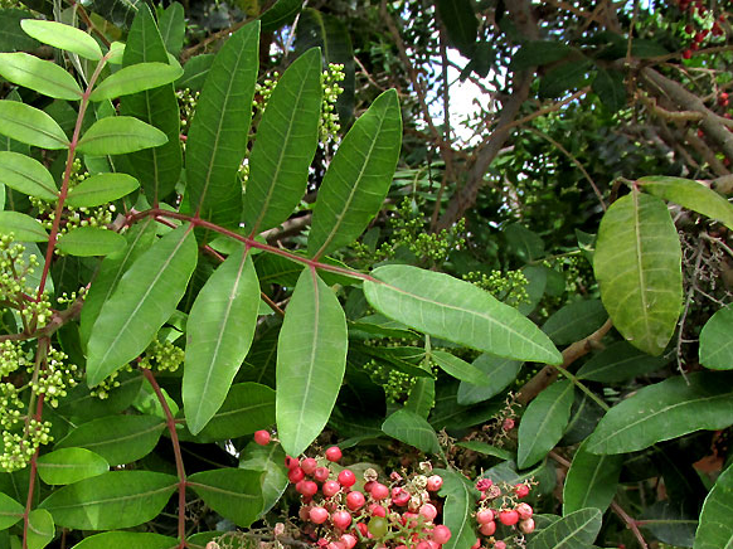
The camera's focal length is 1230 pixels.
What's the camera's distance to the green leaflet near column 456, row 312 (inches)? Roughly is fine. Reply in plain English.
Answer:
I'd say 13 inches.
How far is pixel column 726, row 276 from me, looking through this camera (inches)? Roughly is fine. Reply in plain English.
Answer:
16 inches.
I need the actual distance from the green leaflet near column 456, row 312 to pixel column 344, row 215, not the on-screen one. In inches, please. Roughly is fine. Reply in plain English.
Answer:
Best guess: 2 inches.
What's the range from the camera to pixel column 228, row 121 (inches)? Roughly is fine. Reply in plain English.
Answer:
Somewhere near 14 inches.
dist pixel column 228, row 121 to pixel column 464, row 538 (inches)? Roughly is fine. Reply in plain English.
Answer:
About 6 inches, straight-line.
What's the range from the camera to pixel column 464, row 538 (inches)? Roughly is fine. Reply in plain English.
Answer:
15 inches.
